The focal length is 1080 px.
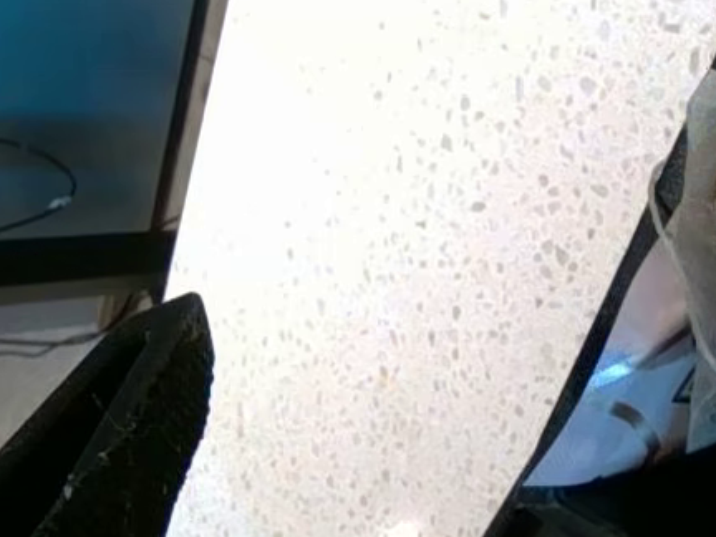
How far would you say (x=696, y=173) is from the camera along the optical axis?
0.144 metres

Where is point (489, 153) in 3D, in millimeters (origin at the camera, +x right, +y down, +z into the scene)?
(37, -31, 302)

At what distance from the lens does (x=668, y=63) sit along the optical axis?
257 millimetres

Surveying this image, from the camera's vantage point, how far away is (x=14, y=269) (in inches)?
53.37

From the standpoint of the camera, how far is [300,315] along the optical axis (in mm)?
368

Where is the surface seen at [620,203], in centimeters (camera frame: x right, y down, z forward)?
(6.6, -1.6, 26.9)

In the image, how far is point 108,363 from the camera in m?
0.115

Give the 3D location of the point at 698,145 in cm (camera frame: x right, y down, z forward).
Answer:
(4.6, -1.7, 14.4)

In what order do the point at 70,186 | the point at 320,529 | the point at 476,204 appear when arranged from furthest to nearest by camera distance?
the point at 70,186, the point at 320,529, the point at 476,204

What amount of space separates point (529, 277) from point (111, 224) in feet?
5.626

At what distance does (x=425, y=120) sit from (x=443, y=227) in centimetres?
3.1

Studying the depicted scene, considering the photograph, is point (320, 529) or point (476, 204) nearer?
point (476, 204)

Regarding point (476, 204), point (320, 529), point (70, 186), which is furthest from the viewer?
point (70, 186)

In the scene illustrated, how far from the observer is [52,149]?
181.9 centimetres

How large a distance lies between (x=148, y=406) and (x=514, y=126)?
204 millimetres

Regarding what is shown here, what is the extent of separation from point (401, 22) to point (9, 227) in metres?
1.608

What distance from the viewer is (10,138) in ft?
5.807

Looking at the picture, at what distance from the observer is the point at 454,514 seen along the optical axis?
0.320 m

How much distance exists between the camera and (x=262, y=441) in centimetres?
38.8

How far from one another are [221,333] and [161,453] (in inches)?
11.49

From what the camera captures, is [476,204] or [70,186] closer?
[476,204]
